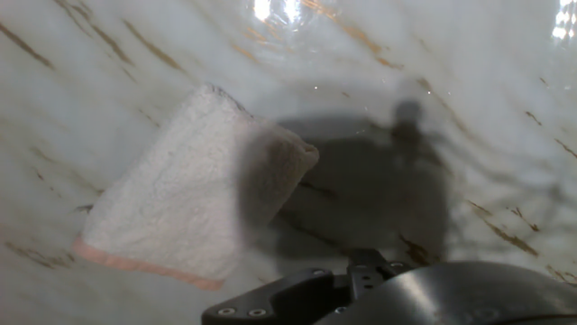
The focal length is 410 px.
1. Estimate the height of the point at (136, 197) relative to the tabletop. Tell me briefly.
The point at (136, 197) is 7.7 cm above the tabletop.
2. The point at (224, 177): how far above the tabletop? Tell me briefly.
Measured up from the tabletop, the point at (224, 177) is at 6.5 cm.
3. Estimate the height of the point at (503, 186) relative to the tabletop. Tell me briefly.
Relative to the tabletop, the height of the point at (503, 186) is 0.0 cm.
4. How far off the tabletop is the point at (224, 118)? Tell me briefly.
Relative to the tabletop, the height of the point at (224, 118) is 8.1 cm.
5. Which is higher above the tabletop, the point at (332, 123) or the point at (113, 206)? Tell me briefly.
Of the point at (332, 123) and the point at (113, 206), the point at (113, 206) is higher.
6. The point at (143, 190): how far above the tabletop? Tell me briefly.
Relative to the tabletop, the height of the point at (143, 190) is 7.7 cm.
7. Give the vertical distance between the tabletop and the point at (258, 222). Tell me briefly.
The point at (258, 222) is 3.7 cm above the tabletop.
